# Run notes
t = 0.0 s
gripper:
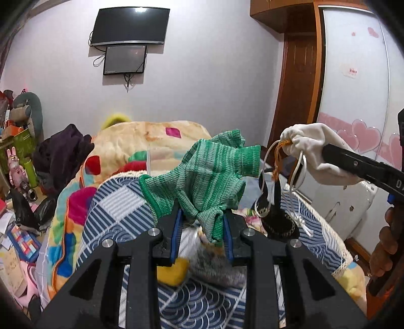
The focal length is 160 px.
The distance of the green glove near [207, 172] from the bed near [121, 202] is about 24 cm.
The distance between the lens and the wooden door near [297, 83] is 162 cm.
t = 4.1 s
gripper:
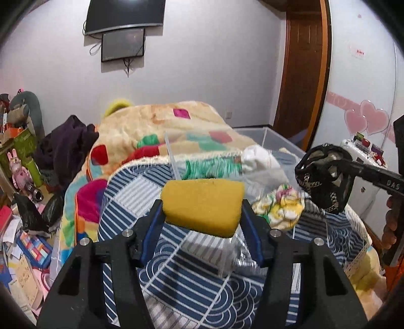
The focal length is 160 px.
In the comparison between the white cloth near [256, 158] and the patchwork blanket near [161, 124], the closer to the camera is the white cloth.
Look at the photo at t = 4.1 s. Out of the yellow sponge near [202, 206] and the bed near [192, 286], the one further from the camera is the bed.
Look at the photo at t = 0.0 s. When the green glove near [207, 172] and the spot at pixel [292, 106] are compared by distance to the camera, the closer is the green glove near [207, 172].
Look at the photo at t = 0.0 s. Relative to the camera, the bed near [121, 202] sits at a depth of 27 cm.
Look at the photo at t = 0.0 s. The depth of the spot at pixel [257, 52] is 161 cm.
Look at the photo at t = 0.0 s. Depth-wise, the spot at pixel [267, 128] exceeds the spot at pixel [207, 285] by 214 cm.
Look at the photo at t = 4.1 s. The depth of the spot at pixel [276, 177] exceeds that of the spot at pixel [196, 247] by 4 cm.
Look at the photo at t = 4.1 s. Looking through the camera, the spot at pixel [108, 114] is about 124 cm away.
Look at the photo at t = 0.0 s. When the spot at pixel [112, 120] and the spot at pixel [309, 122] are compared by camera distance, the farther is the spot at pixel [112, 120].
